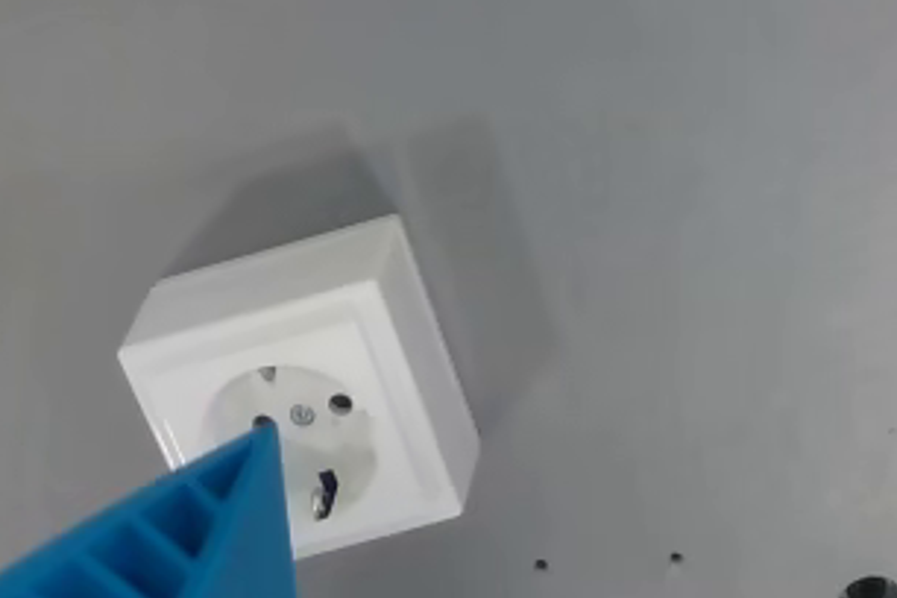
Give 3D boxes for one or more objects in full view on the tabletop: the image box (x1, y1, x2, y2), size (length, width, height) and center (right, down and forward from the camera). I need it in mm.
white power socket: [120, 217, 478, 560]; [64, 61, 50]; [-31, 20, 425] mm

